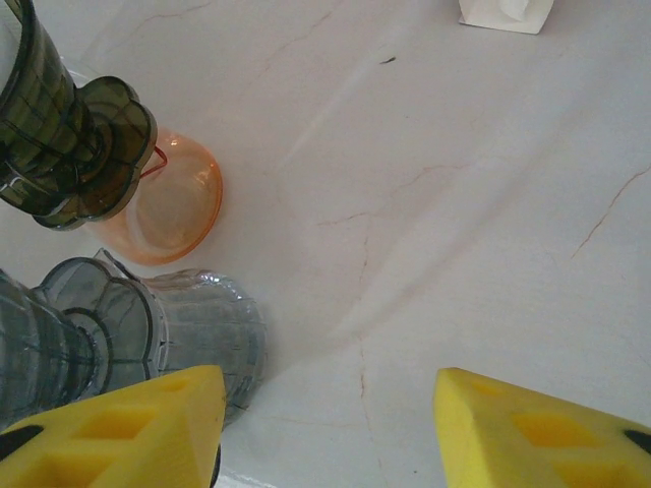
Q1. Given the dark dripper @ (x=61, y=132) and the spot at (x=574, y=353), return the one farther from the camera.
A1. Between the dark dripper @ (x=61, y=132) and the spot at (x=574, y=353), the greater distance from the camera belongs to the spot at (x=574, y=353).

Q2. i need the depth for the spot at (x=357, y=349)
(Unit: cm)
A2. The spot at (x=357, y=349) appears at a camera distance of 25.0 cm.

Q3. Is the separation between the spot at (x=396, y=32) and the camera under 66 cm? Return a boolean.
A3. true

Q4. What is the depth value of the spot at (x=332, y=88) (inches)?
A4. The distance from the camera to the spot at (x=332, y=88) is 12.2 in.

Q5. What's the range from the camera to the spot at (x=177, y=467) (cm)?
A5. Relative to the camera, the spot at (x=177, y=467) sits at a depth of 6.8 cm.

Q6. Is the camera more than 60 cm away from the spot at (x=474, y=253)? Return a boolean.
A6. false

